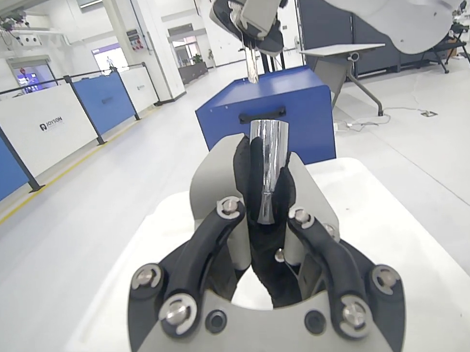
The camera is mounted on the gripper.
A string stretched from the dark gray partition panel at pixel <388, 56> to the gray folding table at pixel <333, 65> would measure 206cm.
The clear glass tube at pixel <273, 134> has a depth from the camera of 11cm.
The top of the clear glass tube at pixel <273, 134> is 29cm above the tabletop.
